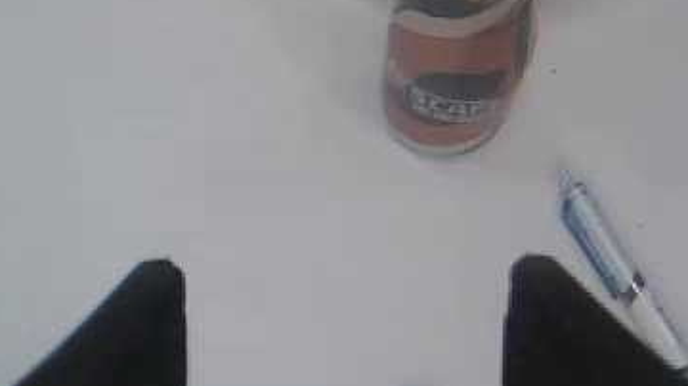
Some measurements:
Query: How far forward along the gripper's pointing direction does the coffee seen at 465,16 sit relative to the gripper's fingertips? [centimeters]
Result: 19.8 centimeters.
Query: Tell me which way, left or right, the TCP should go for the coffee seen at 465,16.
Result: Right.
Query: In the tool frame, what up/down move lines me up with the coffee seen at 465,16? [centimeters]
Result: Down by 2.0 centimeters.
